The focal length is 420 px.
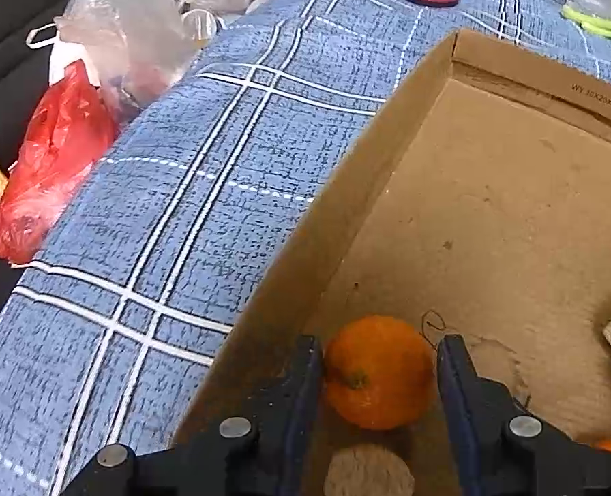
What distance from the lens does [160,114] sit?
22.8cm

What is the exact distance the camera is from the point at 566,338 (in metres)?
0.145

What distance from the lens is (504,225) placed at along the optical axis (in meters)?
0.179

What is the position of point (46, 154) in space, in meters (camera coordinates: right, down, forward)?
(-0.347, -0.117, 0.468)

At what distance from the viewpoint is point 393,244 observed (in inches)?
6.96

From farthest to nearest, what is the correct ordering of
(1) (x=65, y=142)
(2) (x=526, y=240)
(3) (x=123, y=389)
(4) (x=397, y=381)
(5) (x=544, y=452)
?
(1) (x=65, y=142) > (2) (x=526, y=240) > (3) (x=123, y=389) > (4) (x=397, y=381) > (5) (x=544, y=452)

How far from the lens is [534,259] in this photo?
0.167 meters

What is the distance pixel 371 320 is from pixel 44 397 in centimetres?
13.2

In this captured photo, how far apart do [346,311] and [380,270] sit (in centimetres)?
2.3

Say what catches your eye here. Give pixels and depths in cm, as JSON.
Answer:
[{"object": "orange", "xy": [380, 371], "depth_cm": 11.3}, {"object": "shallow cardboard box", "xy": [581, 99], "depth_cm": 20.4}, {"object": "pale chunk", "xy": [369, 487], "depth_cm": 11.0}]

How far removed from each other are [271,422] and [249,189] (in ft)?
0.433

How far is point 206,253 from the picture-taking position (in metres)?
0.178

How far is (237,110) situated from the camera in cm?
22.4

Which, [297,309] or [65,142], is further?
[65,142]

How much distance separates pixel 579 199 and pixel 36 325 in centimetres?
27.1

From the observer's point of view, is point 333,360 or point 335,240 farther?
point 335,240

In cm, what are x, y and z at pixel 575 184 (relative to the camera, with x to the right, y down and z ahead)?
(14.5, -3.4, 19.2)

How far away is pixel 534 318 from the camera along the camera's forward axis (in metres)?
0.151
